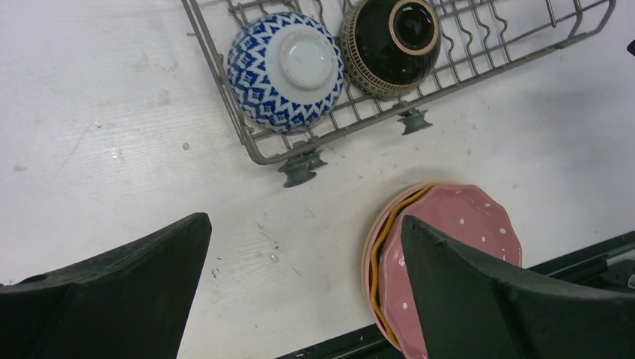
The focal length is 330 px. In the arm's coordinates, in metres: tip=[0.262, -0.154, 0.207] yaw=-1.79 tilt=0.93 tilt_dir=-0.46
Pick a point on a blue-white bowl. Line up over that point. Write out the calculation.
Blue-white bowl: at (285, 65)
Where the gripper would land: (253, 200)
Error right in the image ~ 0.017 m
Error up in the image ~ 0.117 m
Image right, in the arm's axes = (cos(yaw), sin(yaw)) = (cos(-1.79), sin(-1.79)) = (-0.217, -0.976)
Image up, in the arm's axes = (-sin(yaw), cos(yaw)) = (0.976, -0.217)
Move = error right * image right + error up * image up = 0.017 * (-0.217, -0.976) + 0.117 * (0.976, -0.217) = (0.111, -0.042) m
Target = tip + move = (0.262, -0.154) + (0.111, -0.042) = (0.373, -0.196) m
Distance to move = sqrt(0.111**2 + (-0.042)**2) = 0.119 m
Lined up before the move (within 0.02 m)? 0.119 >= 0.02, so no
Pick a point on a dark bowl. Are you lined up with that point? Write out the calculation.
Dark bowl: at (391, 29)
Where the gripper would land: (253, 200)
Error right in the image ~ 0.115 m
Error up in the image ~ 0.161 m
Image right, in the arm's axes = (cos(yaw), sin(yaw)) = (cos(-1.79), sin(-1.79)) = (-0.217, -0.976)
Image up, in the arm's axes = (-sin(yaw), cos(yaw)) = (0.976, -0.217)
Move = error right * image right + error up * image up = 0.115 * (-0.217, -0.976) + 0.161 * (0.976, -0.217) = (0.132, -0.147) m
Target = tip + move = (0.262, -0.154) + (0.132, -0.147) = (0.394, -0.301) m
Distance to move = sqrt(0.132**2 + (-0.147)**2) = 0.198 m
Lined up (within 0.02 m)? 0.198 >= 0.02, so no
